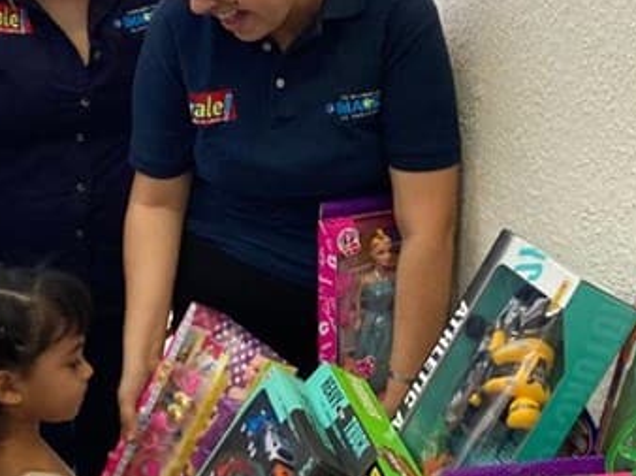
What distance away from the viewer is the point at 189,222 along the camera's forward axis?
5.03 ft

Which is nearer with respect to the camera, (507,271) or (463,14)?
(507,271)

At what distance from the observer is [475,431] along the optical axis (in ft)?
3.35

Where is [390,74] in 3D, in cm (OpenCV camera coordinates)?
(9, -20, 133)

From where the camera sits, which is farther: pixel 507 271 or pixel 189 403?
pixel 189 403

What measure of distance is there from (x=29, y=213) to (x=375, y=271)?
56 centimetres

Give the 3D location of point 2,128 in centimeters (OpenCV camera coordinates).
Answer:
(-46, -16, 159)

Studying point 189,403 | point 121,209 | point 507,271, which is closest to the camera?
point 507,271

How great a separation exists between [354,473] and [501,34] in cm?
60

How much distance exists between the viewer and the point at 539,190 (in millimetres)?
1225

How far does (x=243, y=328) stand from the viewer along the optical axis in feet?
4.77

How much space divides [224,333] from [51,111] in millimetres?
451

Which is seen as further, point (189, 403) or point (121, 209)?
point (121, 209)

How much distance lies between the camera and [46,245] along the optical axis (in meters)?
1.65

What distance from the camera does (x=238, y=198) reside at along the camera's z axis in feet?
4.78

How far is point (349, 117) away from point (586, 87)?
0.32 m

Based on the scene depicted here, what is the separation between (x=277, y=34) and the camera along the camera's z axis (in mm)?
1364

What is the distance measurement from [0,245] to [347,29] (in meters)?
0.66

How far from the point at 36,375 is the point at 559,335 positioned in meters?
0.73

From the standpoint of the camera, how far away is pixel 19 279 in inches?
57.5

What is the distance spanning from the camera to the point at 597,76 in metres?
1.09

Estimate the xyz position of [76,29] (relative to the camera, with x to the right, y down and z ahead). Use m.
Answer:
(-0.35, -0.31, 1.60)

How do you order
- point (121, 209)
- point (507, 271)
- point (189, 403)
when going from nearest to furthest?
1. point (507, 271)
2. point (189, 403)
3. point (121, 209)
